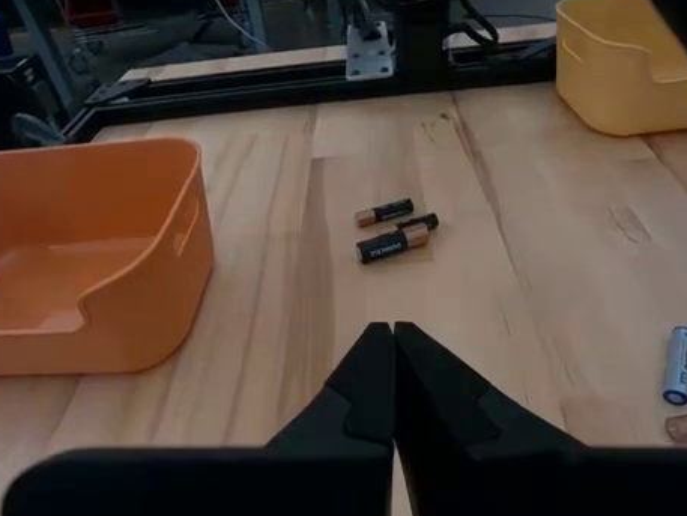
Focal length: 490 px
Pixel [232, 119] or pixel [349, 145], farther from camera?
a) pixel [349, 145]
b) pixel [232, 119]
b) pixel [232, 119]

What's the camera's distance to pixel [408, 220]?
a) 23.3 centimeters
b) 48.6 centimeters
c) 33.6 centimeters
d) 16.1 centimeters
c) 33.6 centimeters

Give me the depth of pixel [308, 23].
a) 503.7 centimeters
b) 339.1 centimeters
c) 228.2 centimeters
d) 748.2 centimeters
b) 339.1 centimeters

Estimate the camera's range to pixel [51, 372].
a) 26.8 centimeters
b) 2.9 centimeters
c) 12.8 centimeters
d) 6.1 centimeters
a) 26.8 centimeters

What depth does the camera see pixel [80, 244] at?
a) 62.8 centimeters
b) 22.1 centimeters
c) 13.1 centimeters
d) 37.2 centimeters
d) 37.2 centimeters

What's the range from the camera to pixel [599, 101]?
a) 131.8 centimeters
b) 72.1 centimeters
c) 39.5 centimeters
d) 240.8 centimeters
c) 39.5 centimeters

